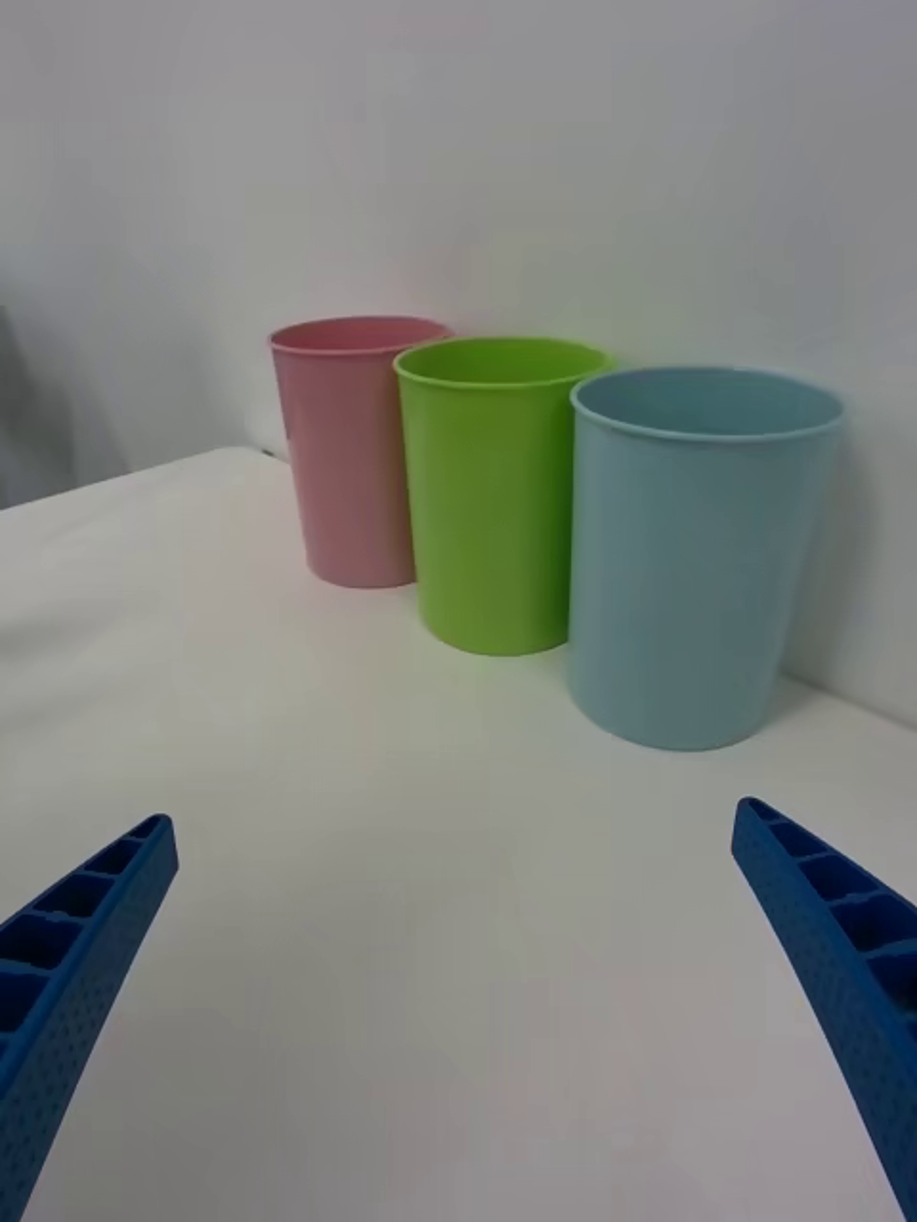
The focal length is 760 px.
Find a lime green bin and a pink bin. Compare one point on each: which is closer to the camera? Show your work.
Lime green bin: at (488, 451), depth ≈ 52.1 cm
Pink bin: at (339, 396), depth ≈ 62.2 cm
Comparison: 52.1 < 62.2
Closer to the camera: lime green bin
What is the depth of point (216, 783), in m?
0.497
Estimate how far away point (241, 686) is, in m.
0.588
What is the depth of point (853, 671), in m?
0.545
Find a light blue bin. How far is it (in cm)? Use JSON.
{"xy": [692, 527], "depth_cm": 42.8}
